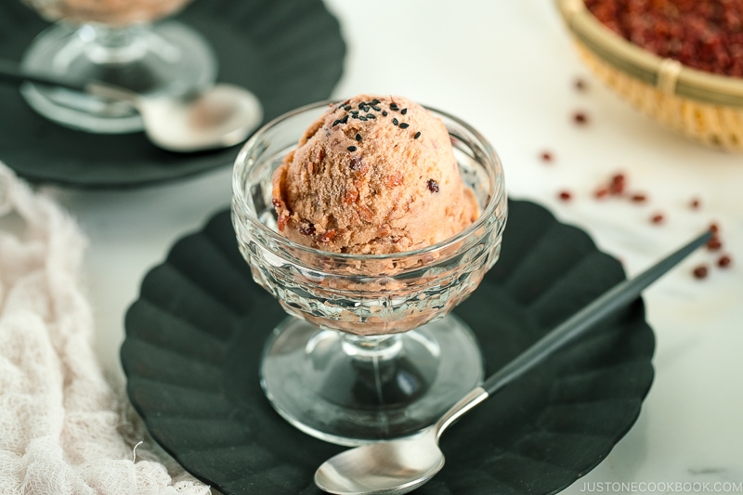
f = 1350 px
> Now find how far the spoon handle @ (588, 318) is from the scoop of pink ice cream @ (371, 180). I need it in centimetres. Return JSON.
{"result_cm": 9.2}
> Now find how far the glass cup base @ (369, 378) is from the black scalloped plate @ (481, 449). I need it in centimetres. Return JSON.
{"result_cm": 5.0}
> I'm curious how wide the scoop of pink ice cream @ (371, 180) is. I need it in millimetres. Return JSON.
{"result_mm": 57}
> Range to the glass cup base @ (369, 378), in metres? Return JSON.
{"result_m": 0.454}
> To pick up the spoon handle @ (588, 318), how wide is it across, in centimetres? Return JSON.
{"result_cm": 0.6}
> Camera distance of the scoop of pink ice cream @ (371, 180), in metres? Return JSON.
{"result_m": 0.407}
